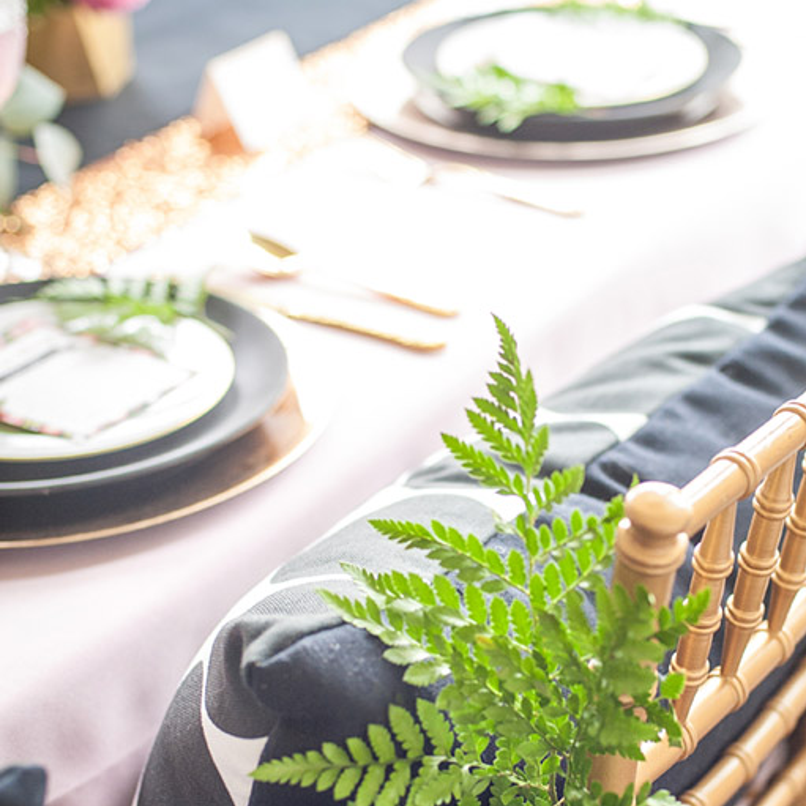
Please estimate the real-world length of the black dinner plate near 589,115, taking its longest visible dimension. 0.22m
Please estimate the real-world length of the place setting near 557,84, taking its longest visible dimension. 0.30m
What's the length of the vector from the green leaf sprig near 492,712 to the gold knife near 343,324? 0.47m
